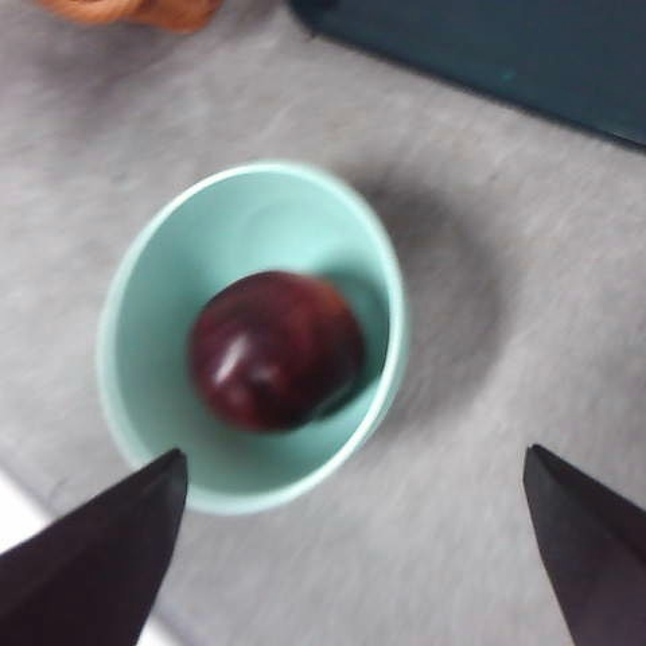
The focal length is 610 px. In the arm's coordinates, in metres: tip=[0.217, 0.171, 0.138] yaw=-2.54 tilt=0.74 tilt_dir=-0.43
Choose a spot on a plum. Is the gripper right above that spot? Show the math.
Plum: at (277, 349)
Going straight down, the gripper lands at: (487, 471)
Offset right in the image ≈ -0.056 m
Offset up in the image ≈ 0.038 m
Image right, in the arm's axes = (cos(yaw), sin(yaw)) = (cos(-2.54), sin(-2.54)) = (-0.824, -0.566)
Image up, in the arm's axes = (-sin(yaw), cos(yaw)) = (0.566, -0.824)
Move = offset right × image right + offset up × image up = -0.056 × (-0.824, -0.566) + 0.038 × (0.566, -0.824) = (0.068, 0.000) m
New position = tip + move = (0.217, 0.171) + (0.068, 0.000) = (0.285, 0.171) m
Length of the move = √(0.068² + 0.000²) = 0.068 m
Lined up (within 0.02 m)? 0.068 ≥ 0.02, so no
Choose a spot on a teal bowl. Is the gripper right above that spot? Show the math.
Teal bowl: at (259, 216)
Going straight down, the gripper lands at: (487, 471)
Offset right in the image ≈ -0.082 m
Offset up in the image ≈ 0.101 m
Image right, in the arm's axes = (cos(yaw), sin(yaw)) = (cos(-2.54), sin(-2.54)) = (-0.824, -0.566)
Image up, in the arm's axes = (-sin(yaw), cos(yaw)) = (0.566, -0.824)
Move = offset right × image right + offset up × image up = -0.082 × (-0.824, -0.566) + 0.101 × (0.566, -0.824) = (0.125, -0.037) m
New position = tip + move = (0.217, 0.171) + (0.125, -0.037) = (0.342, 0.134) m
Length of the move = √(0.125² + (-0.037)²) = 0.130 m
Lined up (within 0.02 m)? 0.130 ≥ 0.02, so no
